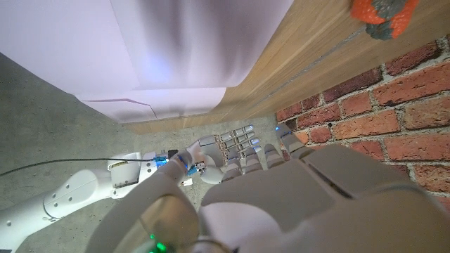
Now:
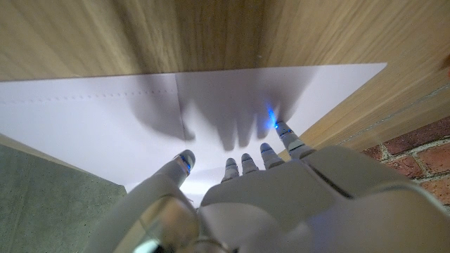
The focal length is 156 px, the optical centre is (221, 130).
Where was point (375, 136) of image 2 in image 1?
[314, 81]
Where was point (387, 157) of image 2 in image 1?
[322, 104]
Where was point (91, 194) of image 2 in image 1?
[42, 121]
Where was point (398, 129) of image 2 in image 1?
[331, 77]
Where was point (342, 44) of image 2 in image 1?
out of view
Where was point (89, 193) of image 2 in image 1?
[39, 120]
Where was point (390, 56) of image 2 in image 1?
out of view
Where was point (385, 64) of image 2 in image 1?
out of view
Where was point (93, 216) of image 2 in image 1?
[48, 142]
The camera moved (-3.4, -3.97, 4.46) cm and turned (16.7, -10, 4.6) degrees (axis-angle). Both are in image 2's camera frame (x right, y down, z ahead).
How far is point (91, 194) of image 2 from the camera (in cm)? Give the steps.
In image 1: (42, 121)
Lens distortion: small, but non-square pixels can throw off triangulation
Depth ≈ 72.1 cm
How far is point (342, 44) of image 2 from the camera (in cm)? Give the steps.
In image 1: out of view, so can't triangulate
Depth ≈ 10.1 cm
